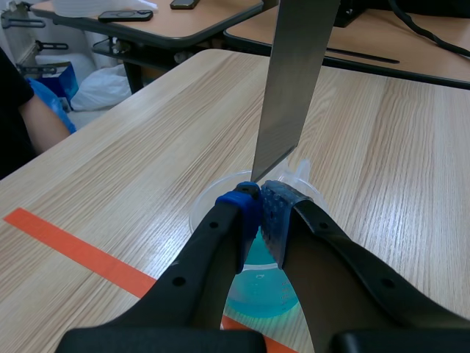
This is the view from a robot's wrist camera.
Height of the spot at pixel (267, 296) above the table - 4.7 centimeters
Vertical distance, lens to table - 24.2 centimeters
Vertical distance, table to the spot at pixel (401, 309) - 18.2 centimeters
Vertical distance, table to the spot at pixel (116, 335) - 19.5 centimeters
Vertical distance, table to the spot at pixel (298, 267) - 15.4 centimeters
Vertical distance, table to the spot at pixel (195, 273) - 17.8 centimeters
